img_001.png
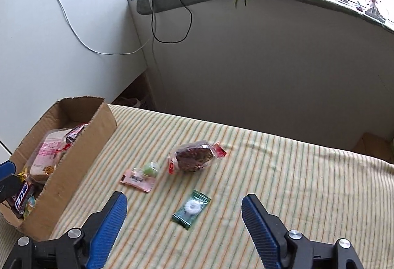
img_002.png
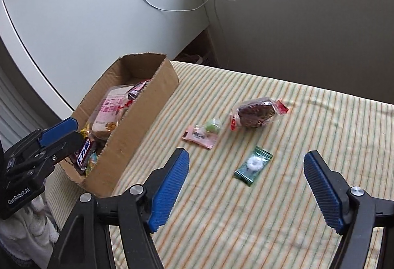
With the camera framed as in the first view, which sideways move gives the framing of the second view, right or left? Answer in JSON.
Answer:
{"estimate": "left"}
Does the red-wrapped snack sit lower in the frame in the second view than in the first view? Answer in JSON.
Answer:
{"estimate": "no"}
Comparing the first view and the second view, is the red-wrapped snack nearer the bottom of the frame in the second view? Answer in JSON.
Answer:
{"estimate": "no"}
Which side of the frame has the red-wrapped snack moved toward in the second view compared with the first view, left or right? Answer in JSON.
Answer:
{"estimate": "right"}
